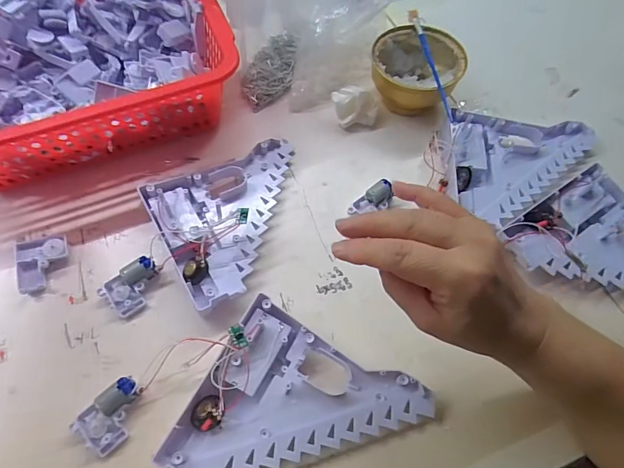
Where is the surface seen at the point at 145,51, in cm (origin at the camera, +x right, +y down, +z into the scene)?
(-17.5, -19.2, 40.9)

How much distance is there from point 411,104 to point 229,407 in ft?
1.130

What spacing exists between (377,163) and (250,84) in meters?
0.173

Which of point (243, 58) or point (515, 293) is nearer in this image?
point (515, 293)

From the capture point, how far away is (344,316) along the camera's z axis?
0.336m

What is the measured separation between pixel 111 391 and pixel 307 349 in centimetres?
14.8

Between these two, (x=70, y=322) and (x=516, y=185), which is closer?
(x=70, y=322)

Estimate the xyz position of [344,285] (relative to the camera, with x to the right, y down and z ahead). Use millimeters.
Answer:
(29, 46, 349)

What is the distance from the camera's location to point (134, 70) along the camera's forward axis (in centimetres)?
39.8

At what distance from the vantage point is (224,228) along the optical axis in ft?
1.169

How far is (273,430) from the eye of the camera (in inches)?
11.10

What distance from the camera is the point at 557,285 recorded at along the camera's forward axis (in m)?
0.347

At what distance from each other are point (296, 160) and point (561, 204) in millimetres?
259

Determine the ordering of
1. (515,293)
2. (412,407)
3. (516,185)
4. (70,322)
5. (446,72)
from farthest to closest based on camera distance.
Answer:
(446,72) → (516,185) → (70,322) → (412,407) → (515,293)

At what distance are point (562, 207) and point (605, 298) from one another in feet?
0.287

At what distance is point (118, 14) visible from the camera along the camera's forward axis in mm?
413

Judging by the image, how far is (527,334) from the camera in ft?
0.761

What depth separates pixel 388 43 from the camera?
433 mm

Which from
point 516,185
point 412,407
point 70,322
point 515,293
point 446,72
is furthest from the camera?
point 446,72

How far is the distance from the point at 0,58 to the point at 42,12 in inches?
2.47

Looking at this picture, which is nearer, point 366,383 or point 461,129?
point 366,383

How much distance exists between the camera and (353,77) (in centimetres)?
46.6

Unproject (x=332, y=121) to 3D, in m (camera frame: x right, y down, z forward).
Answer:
(0.024, -0.127, 0.441)
